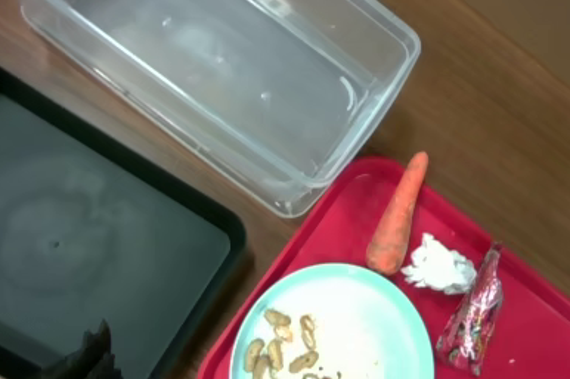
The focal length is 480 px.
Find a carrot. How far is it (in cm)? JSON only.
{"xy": [386, 252], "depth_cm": 45.1}
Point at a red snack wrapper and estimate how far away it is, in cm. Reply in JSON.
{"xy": [468, 331], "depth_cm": 48.2}
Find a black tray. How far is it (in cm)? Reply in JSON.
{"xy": [45, 238], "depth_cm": 39.0}
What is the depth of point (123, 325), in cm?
39.0
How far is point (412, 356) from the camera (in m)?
0.449
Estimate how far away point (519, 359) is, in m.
0.498
